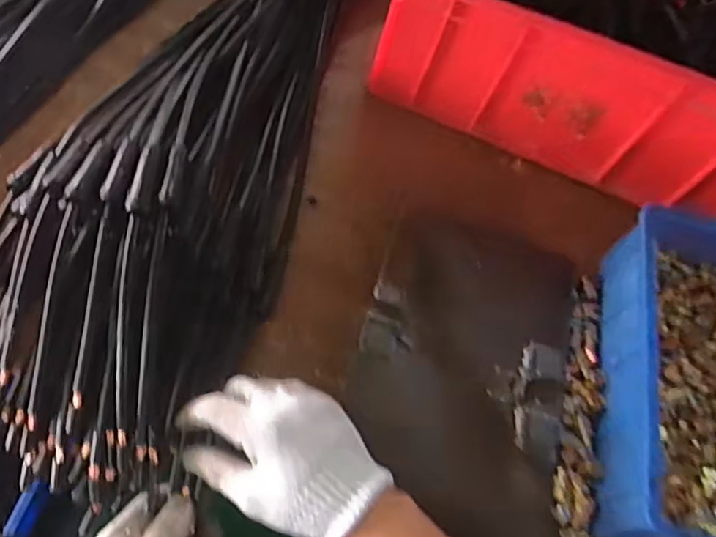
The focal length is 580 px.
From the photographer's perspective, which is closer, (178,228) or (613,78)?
(178,228)

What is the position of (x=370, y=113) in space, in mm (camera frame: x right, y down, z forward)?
(6, -178, 716)

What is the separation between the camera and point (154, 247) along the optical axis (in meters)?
0.444

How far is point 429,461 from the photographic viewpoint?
485 mm

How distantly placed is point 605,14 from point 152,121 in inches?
21.76

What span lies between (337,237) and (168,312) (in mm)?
198

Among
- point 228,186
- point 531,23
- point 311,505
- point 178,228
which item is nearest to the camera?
point 311,505

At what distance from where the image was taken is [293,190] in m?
0.605

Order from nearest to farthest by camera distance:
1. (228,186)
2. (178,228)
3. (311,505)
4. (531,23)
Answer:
(311,505)
(178,228)
(228,186)
(531,23)

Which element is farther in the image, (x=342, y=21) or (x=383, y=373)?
(x=342, y=21)

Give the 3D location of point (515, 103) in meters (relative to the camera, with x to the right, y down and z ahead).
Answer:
(0.152, -0.167, 0.668)

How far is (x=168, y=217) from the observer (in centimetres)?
45.7

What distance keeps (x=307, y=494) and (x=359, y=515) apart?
0.118 feet

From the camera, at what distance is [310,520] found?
38.4cm

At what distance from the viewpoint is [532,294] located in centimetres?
58.9

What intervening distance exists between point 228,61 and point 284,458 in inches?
16.76

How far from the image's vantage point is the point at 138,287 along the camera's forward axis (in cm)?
42.8

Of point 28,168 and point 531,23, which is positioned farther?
point 531,23

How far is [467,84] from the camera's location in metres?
0.667

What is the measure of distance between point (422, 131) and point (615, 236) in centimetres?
22.8

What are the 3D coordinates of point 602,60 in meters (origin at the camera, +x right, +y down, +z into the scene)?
(0.212, -0.187, 0.614)

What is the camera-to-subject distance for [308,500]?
38.4 centimetres

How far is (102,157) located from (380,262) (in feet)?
0.883
